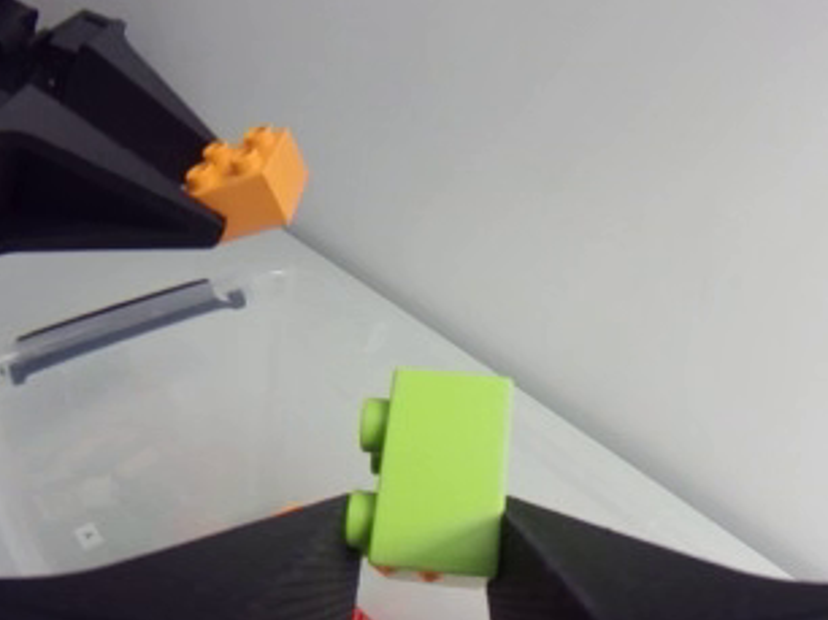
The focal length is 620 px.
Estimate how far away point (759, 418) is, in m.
0.42
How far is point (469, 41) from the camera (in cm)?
48.2
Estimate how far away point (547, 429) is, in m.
0.52
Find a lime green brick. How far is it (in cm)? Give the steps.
Location: (434, 431)
Edge pixels: (375, 467), (504, 477)
Size in pixels = √((504 - 375)² + (477 - 467)²) = 129 px
Actual size ≈ 2.0 cm
Distance from the camera = focal length · actual size / size in pixels = 620 · 2.0 / 129 = 9.6 cm
